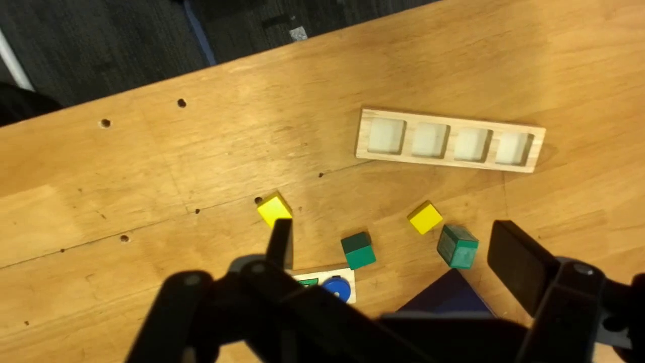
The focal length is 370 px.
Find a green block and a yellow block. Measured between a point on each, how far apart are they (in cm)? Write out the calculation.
Green block: pixel (357, 243), depth: about 43.3 cm
Yellow block: pixel (274, 209), depth: about 41.1 cm
Difference in the image plane: about 10.2 cm
Depth difference = 43.3 - 41.1 = 2.2 cm
Total distance = sqrt(difference in the image plane^2 + depth difference^2) = sqrt(10.2^2 + 2.2^2) = 10.4 cm
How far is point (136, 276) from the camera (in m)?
0.438
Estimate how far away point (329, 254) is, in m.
0.456
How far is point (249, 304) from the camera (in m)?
0.112
